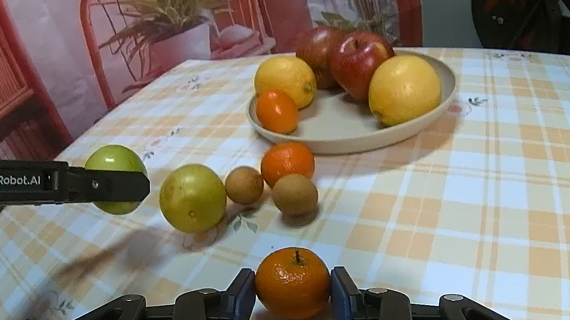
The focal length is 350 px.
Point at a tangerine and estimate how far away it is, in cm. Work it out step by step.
Pixel: (291, 279)
Opposite edges: (292, 247), (292, 319)
Size in the image = 319 − 247 = 72 px
Physical size ≈ 2.9 cm
Depth = focal length × physical size ÷ size in the image = 350 × 2.9 ÷ 72 = 14.1 cm
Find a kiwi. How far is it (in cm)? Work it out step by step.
Pixel: (294, 193)
Opposite edges: (272, 199), (317, 190)
Size in the image = √((317 − 272)² + (199 − 190)²) = 46 px
Physical size ≈ 2.8 cm
Depth = focal length × physical size ÷ size in the image = 350 × 2.8 ÷ 46 = 21.3 cm
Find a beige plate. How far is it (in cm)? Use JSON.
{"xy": [333, 126], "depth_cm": 29.6}
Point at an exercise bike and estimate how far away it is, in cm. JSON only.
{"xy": [526, 6], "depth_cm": 86.9}
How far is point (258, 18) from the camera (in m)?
0.743
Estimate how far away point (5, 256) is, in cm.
28.8
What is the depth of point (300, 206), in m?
0.213
